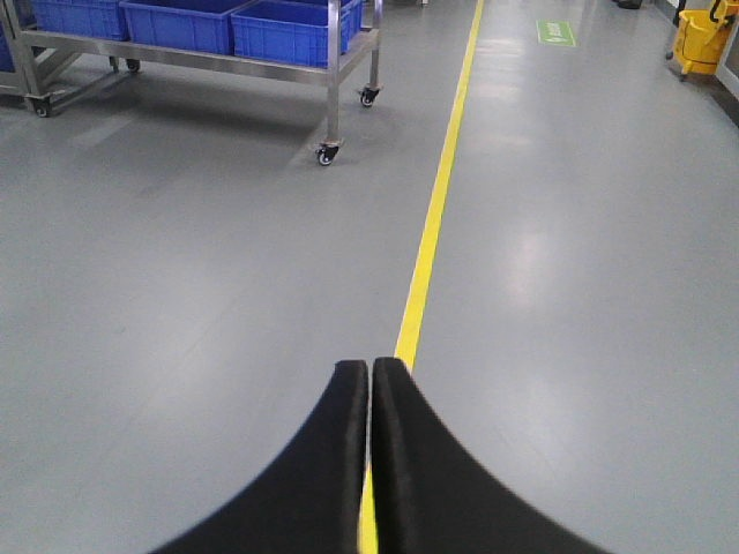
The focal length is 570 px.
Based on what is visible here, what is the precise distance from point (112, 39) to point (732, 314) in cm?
256.9

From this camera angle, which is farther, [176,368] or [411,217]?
[411,217]

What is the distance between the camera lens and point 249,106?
2.962 metres

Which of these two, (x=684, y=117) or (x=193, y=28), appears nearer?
(x=193, y=28)

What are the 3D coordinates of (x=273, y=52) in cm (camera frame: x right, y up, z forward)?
(-38.7, 83.4, 232.9)

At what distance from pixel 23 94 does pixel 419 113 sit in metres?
1.908

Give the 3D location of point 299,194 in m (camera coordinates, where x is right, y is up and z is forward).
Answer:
(-0.268, 0.247, 2.224)

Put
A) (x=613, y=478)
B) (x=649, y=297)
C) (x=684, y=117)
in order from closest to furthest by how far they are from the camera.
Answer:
(x=613, y=478), (x=649, y=297), (x=684, y=117)

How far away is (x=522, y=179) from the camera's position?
2.428 meters

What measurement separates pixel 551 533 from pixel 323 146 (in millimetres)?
2416

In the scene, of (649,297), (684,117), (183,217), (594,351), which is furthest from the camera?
(684,117)

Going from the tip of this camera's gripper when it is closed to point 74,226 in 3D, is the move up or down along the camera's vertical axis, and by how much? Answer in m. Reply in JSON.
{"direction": "up", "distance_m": 0.135}

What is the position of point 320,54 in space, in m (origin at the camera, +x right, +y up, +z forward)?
(-0.191, 0.808, 2.281)

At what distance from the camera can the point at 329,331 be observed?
1.593 meters

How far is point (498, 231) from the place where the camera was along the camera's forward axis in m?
2.080

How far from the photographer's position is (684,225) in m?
2.188

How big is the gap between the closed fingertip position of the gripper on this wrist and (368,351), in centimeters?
143.5

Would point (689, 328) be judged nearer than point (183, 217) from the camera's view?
Yes

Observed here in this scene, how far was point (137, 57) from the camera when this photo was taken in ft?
7.943

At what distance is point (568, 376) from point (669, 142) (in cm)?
187.8

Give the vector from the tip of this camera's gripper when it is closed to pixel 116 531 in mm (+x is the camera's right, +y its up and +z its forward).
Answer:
(-482, -495, 981)

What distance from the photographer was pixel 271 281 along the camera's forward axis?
176.9 cm

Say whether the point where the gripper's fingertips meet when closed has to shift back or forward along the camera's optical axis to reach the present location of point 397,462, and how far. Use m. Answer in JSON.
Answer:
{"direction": "back", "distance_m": 0.042}

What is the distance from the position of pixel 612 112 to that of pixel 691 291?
5.339 feet

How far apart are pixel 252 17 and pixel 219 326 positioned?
4.400 feet

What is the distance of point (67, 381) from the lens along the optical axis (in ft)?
4.596

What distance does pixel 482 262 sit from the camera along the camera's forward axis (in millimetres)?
1911
